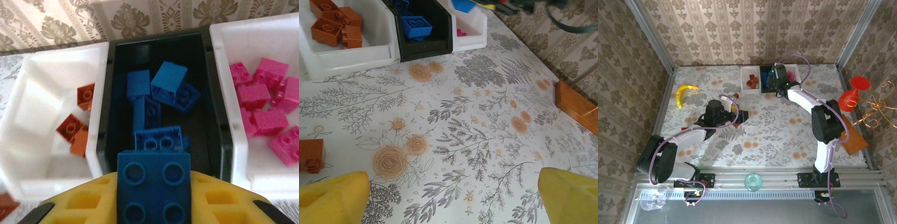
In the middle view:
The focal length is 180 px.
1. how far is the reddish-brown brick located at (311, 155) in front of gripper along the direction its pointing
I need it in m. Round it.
0.06 m
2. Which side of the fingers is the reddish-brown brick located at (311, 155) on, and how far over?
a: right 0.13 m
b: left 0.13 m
b
